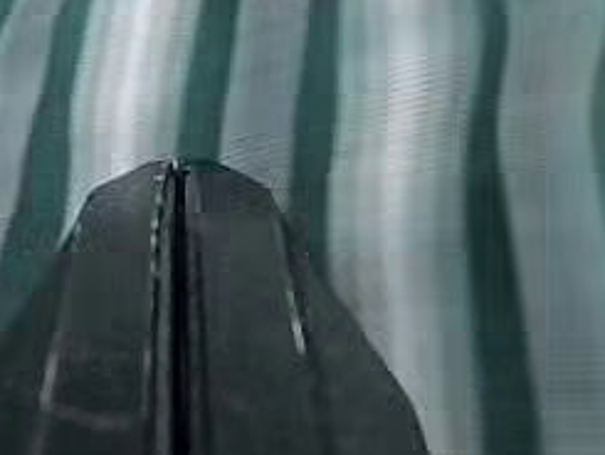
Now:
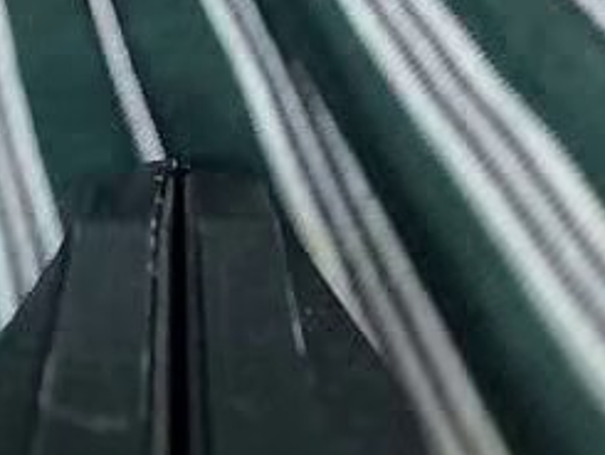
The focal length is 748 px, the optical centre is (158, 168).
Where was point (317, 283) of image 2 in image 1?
on the gripper
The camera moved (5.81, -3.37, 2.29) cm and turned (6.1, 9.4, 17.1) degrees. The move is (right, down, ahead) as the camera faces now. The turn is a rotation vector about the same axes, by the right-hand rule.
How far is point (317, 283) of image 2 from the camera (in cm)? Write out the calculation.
Match in image 1: it moves with the camera, so can't triangulate
Depth by eye ≈ 6.7 cm
